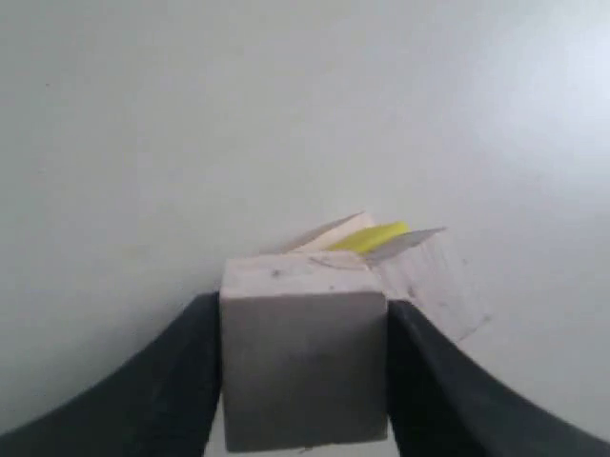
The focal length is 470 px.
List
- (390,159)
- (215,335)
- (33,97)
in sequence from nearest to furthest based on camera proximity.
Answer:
(215,335)
(33,97)
(390,159)

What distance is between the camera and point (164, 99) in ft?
1.259

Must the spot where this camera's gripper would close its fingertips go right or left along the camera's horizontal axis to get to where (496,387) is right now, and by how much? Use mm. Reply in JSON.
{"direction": "right", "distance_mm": 31}

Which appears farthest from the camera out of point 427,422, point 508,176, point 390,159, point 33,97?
point 508,176

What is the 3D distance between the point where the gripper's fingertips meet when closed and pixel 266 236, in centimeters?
27.3

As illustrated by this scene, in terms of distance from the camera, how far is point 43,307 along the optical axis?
1.116 ft

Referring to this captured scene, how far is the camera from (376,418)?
4.42 inches

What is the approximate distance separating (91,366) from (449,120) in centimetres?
37.2

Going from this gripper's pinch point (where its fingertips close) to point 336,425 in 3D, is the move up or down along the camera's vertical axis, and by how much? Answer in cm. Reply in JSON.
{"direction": "down", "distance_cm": 2.0}

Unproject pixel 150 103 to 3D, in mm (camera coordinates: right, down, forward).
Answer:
(-124, -84, 380)

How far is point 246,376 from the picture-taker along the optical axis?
0.358 ft

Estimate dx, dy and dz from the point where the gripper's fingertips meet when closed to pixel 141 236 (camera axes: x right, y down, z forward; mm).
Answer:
(-127, -9, 245)

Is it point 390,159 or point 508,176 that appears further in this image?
point 508,176

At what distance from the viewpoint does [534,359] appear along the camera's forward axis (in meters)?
0.448

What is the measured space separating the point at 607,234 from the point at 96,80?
506 mm

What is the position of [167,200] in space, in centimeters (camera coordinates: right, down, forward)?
(-10.8, -0.5, 37.3)

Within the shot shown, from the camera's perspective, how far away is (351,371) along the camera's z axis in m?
0.110

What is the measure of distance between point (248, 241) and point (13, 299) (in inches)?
6.75

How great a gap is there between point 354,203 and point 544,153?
0.704 ft

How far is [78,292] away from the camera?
0.348m

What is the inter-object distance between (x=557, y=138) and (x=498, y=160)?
0.076 metres

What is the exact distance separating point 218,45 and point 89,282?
219 millimetres

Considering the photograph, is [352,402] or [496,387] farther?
[352,402]

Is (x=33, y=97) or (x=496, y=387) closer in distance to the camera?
(x=496, y=387)

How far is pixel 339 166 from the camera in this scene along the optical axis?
417mm

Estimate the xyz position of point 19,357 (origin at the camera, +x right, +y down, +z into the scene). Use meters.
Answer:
(-0.199, 0.105, 0.332)

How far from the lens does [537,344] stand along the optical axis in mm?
450
